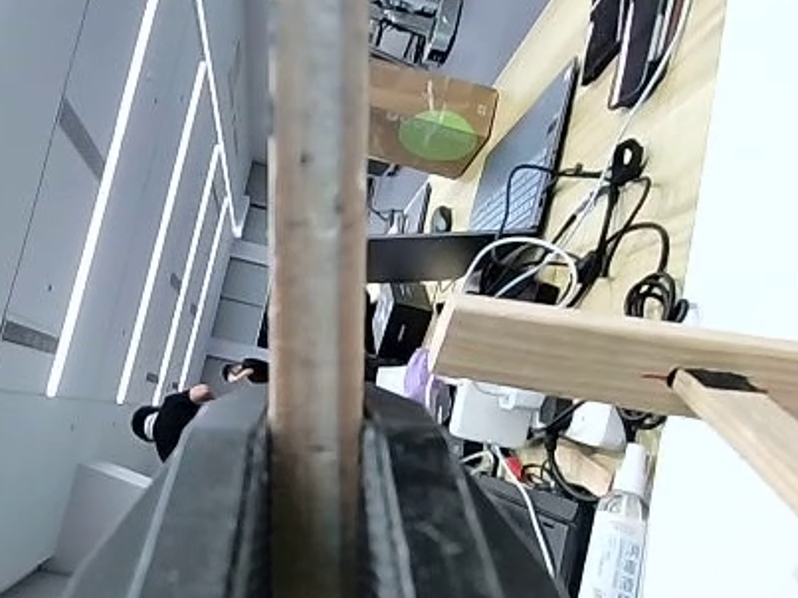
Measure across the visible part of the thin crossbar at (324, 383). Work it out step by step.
Physical size: about 1.2 cm
Opposite edges: (270, 383), (363, 384)
Apparent size = sqrt((363 - 270)^2 + (384 - 383)^2) = 93 px
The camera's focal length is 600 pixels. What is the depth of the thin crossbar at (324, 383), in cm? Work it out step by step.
Distance = focal length * physical size / apparent size = 600 * 1.2 / 93 = 7.7 cm
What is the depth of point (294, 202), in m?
0.073
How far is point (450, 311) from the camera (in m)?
0.277
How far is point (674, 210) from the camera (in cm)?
53.6
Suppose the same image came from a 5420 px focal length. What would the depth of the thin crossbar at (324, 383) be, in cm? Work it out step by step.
Distance = focal length * physical size / apparent size = 5420 * 1.2 / 93 = 69.9 cm
